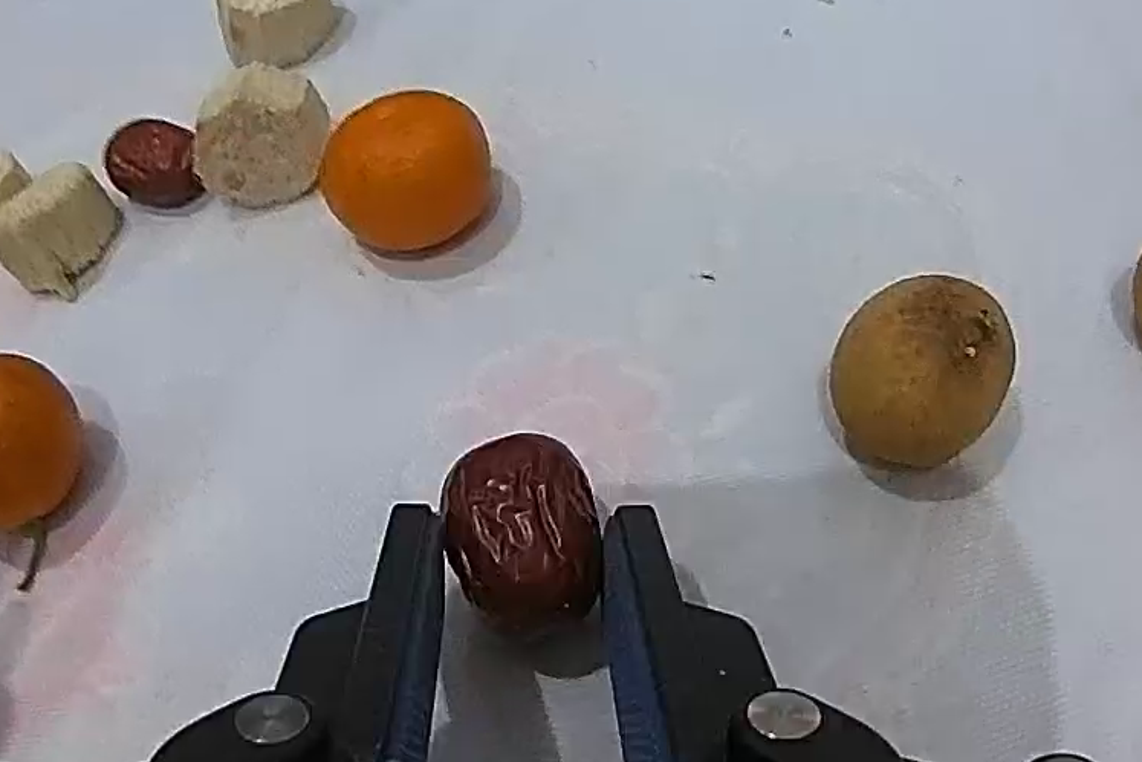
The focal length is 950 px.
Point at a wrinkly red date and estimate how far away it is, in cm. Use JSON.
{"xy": [515, 499], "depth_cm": 12.3}
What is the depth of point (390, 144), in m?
0.17
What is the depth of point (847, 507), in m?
0.13
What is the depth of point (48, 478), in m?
0.15
